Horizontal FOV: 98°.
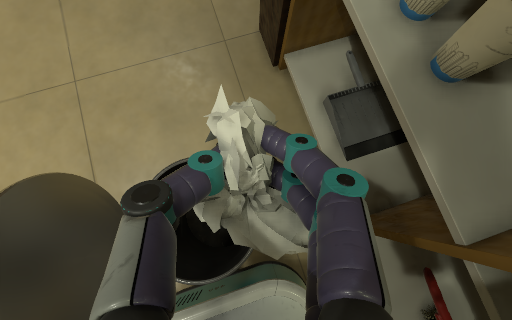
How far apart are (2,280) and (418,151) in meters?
0.52

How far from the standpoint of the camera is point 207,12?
928 mm

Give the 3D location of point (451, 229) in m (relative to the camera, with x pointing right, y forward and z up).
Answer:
(0.288, 0.328, -0.102)

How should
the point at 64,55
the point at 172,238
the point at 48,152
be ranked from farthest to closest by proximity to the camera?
1. the point at 64,55
2. the point at 48,152
3. the point at 172,238

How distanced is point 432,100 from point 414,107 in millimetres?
33

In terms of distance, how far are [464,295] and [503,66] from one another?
65.2 centimetres

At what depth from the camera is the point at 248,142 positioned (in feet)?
0.34

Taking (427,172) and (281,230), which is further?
(427,172)

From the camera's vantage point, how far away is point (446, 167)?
1.093 feet

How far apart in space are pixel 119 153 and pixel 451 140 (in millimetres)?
925

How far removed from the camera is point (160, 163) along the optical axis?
0.81 meters

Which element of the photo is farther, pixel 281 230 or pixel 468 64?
pixel 468 64

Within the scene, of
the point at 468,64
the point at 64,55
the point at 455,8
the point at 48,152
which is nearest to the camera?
the point at 468,64

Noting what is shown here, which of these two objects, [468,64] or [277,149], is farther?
[468,64]

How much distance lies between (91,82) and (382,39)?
98.3cm

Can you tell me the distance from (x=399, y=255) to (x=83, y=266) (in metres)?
0.77

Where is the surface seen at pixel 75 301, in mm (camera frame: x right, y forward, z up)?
(-220, 271, -172)

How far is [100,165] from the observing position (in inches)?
31.56

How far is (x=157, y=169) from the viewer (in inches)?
31.61

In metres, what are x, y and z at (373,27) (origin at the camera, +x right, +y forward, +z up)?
(0.198, 0.376, 0.224)

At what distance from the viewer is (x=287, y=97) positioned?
86.4 centimetres

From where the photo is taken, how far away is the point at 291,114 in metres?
0.85

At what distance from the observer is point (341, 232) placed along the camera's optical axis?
0.06 metres
